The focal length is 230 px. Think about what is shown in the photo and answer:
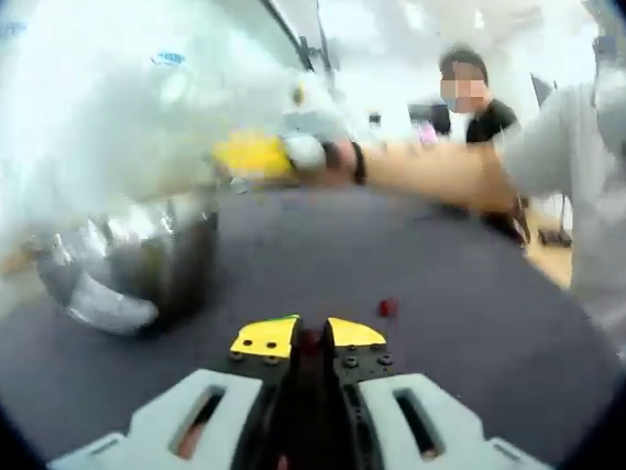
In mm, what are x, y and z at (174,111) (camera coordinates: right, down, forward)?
(-451, -394, 579)

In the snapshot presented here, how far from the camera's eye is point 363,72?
123.05 inches

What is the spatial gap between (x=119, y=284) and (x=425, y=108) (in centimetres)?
348.0

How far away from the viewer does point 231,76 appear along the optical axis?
0.905 meters

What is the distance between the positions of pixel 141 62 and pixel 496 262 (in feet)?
2.909

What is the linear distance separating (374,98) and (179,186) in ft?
12.133

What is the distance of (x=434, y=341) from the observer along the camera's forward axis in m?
0.127

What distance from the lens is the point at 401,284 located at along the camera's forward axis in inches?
7.90

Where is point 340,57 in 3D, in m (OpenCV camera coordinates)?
(0.490, -2.947, 3.052)

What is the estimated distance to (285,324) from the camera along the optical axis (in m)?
0.100

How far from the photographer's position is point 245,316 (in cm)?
18.1

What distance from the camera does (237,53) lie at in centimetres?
91.4

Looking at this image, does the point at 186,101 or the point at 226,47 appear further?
the point at 226,47

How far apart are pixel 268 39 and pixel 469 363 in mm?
2101

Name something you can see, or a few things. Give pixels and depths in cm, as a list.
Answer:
- shiny metal bowl [134,263]: 10.2 cm
- dark tabletop [442,285]: 18.5 cm

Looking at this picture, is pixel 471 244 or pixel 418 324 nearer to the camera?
pixel 418 324

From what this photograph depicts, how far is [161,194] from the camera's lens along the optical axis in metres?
0.578

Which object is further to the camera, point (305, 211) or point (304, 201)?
point (304, 201)
